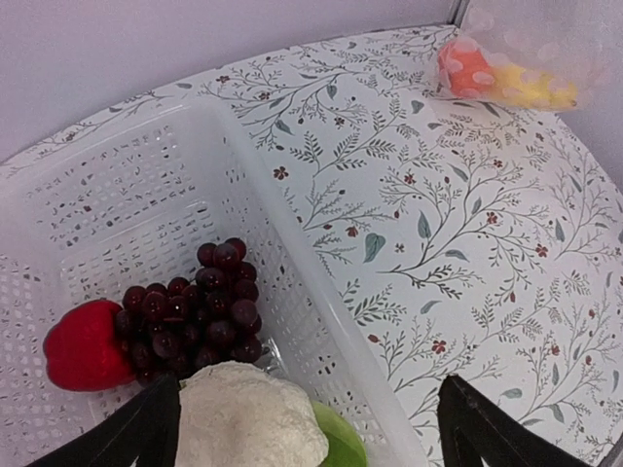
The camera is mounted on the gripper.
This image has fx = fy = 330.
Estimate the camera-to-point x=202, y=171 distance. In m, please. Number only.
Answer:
0.307
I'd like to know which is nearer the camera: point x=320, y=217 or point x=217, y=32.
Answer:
point x=320, y=217
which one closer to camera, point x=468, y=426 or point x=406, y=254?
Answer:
point x=468, y=426
